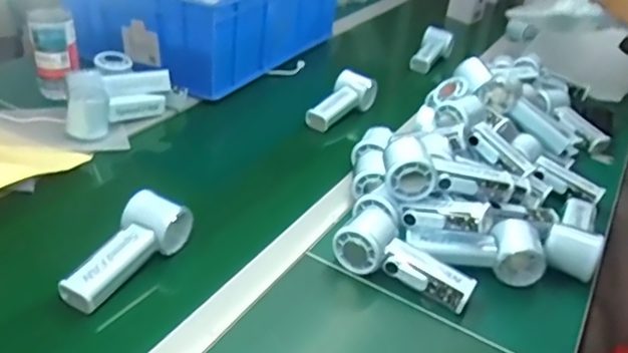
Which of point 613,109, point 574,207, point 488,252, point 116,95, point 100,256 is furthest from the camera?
point 613,109

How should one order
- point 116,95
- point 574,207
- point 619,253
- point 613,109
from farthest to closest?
point 613,109
point 619,253
point 116,95
point 574,207

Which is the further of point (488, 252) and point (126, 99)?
point (126, 99)

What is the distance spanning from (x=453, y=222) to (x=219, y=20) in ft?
1.65

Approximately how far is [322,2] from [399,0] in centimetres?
68.8

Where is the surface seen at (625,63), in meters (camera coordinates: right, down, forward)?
(0.643, -0.233, 1.205)

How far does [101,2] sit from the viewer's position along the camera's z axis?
1029mm

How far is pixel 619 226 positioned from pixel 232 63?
76.1cm

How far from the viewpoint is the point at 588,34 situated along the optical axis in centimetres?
131.2

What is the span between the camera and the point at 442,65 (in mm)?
1359

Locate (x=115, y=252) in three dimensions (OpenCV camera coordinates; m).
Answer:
(-0.203, 0.078, 0.599)

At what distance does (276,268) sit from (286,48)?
60.3 cm

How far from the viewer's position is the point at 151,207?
64.3 centimetres

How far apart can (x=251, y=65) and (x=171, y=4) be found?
0.19 metres

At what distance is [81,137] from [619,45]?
1047 millimetres

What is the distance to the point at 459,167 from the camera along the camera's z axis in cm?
71.8

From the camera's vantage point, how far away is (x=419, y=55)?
1254 mm

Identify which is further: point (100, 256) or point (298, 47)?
point (298, 47)

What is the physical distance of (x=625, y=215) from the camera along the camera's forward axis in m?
1.04

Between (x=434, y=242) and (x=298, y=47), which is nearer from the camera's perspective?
(x=434, y=242)

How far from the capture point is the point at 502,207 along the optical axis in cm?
72.4

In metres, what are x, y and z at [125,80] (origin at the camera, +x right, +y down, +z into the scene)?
(-0.286, -0.146, 0.888)

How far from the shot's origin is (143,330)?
2.612 ft
